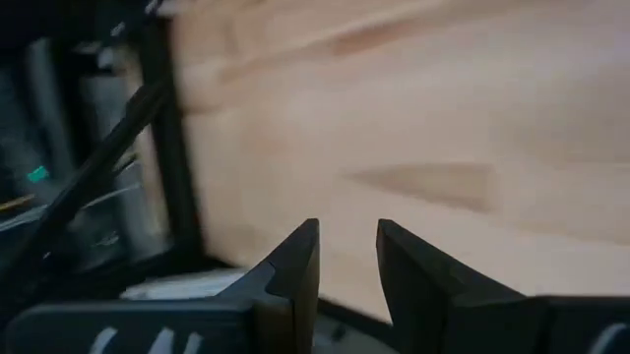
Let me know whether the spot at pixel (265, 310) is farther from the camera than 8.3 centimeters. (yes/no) No
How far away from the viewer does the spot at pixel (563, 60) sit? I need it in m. Around 0.158 meters.
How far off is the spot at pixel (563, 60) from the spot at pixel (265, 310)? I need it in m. Just about 0.189 meters.
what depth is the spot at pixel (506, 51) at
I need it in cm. Roughly 17.2 centimeters.
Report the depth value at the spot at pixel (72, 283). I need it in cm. Estimated at 34.4 centimeters.
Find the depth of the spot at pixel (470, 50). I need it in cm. 18.3 centimeters from the camera.
